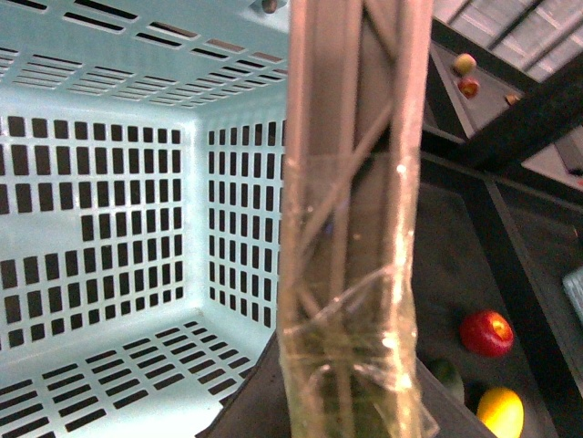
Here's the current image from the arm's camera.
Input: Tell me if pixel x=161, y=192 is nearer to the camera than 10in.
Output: no
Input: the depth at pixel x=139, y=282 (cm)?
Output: 34.6cm
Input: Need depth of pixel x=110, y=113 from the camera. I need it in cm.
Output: 30.0cm
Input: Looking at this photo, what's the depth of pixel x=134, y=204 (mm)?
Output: 331mm
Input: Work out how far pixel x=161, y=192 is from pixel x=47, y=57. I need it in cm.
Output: 16.9cm
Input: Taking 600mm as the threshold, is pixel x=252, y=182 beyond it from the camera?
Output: no
